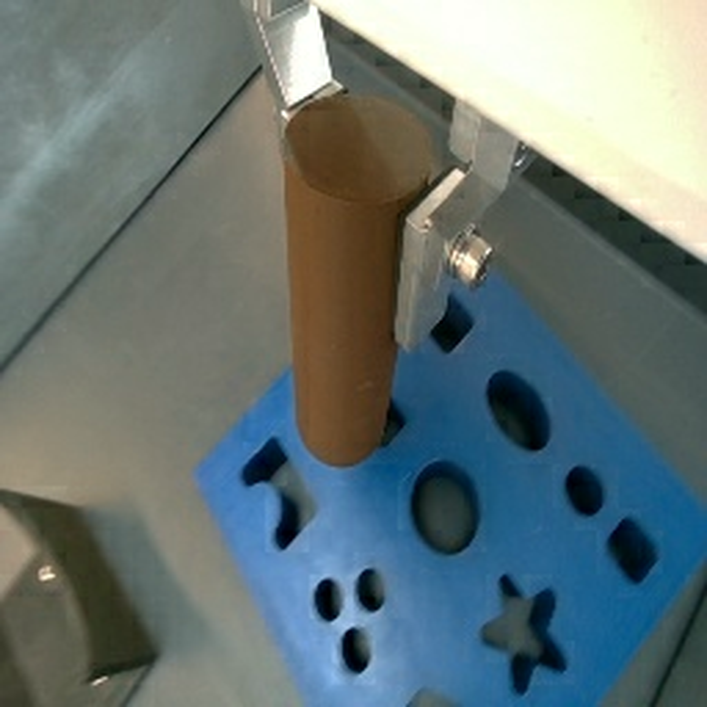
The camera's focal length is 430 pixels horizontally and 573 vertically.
Q: For this image, determine the depth of the spot at 526,324. Use cm.
A: 28.9 cm
Q: Give the depth of the spot at 459,399 relative to the camera. Use cm.
A: 28.2 cm
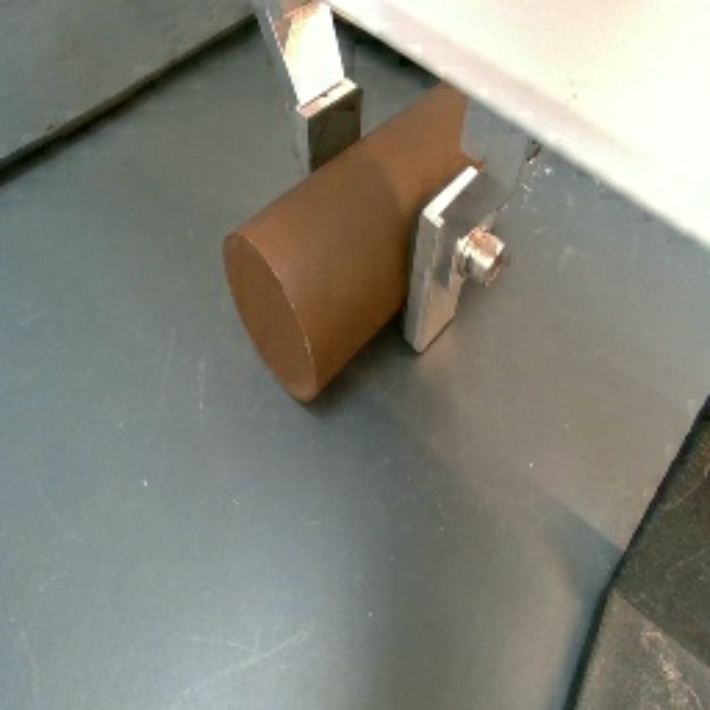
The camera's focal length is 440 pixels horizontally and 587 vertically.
Q: For this image, determine the depth of the spot at 206,101. Use cm.
A: 22.3 cm
Q: Give the depth of the spot at 220,112 relative to the camera. Use cm.
A: 21.7 cm
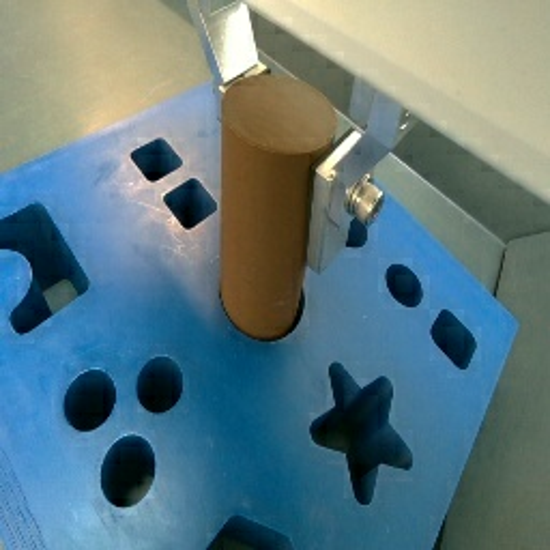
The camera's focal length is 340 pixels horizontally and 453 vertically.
Q: For this image, determine the depth of the spot at 99,325. Use cm.
A: 13.4 cm
Q: Give the depth of the spot at 164,127 relative to the camera. Use cm.
A: 20.8 cm
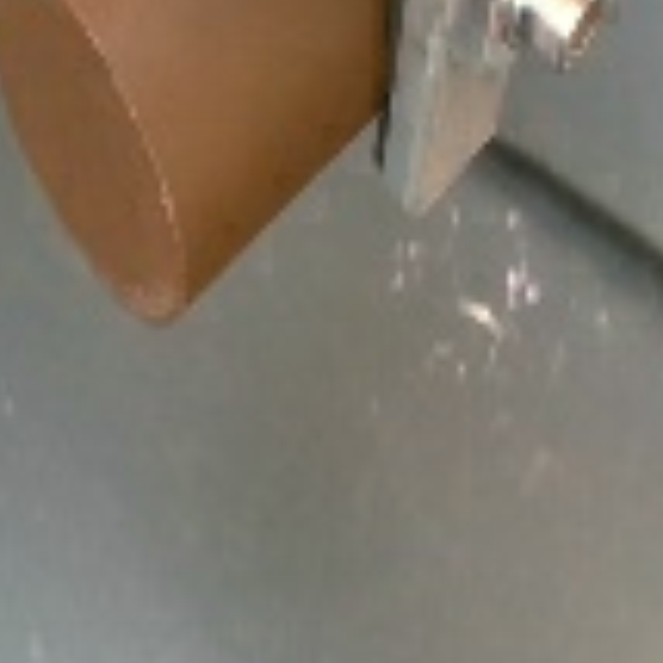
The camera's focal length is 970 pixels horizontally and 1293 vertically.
Q: For this image, determine the depth of the spot at 77,486. Use cm.
A: 25.5 cm
Q: Give the depth of the spot at 635,306 relative to the camera. Use cm.
A: 28.9 cm
